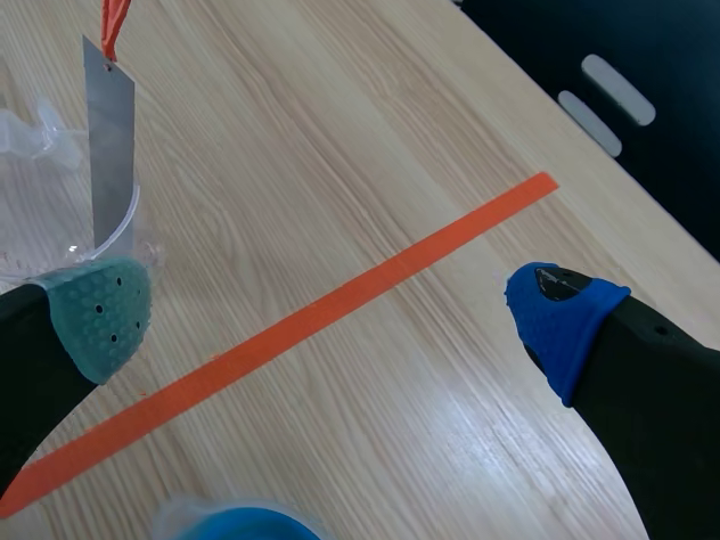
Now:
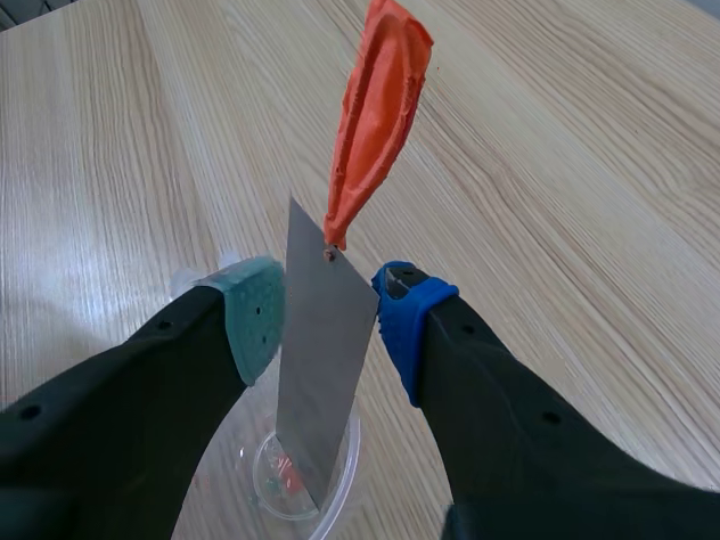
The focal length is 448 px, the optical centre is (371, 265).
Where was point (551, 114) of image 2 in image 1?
[316, 38]
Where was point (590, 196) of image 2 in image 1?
[334, 95]
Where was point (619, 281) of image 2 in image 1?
[345, 148]
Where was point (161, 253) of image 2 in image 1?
out of view
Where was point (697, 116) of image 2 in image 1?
[409, 47]
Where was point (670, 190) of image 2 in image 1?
[385, 93]
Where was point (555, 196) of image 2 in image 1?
[311, 95]
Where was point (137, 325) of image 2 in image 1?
out of view
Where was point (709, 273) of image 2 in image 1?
[399, 143]
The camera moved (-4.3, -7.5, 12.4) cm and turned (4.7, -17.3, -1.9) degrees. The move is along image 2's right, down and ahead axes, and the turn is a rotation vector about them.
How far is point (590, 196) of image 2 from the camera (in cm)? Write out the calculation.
In image 1: (334, 95)
Lens distortion: small
Without the rotation = (334, 95) rotated by (-4.7, 17.3, 1.9) degrees = (475, 134)
Disparity in x = 475 - 590 = -115 px
Pixels from centre = 475 - 371 = 104 px
Depth = (focal length * move right - pixels from centre * move ahead) / disparity = (448 * (-4.3) - 104 * 12.4) / (-115) = (-1926.4 - 1289.6) / (-115) = -3216 / (-115) = 28.0 cm
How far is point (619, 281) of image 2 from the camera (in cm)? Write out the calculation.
In image 1: (345, 148)
Lens distortion: small
Without the rotation = (345, 148) rotated by (-4.7, 17.3, 1.9) degrees = (485, 185)
Disparity in x = 485 - 619 = -134 px
Pixels from centre = 485 - 371 = 114 px
Depth = (focal length * move right - pixels from centre * move ahead) / disparity = (448 * (-4.3) - 114 * 12.4) / (-134) = (-1926.4 - 1413.6) / (-134) = -3340 / (-134) = 24.9 cm
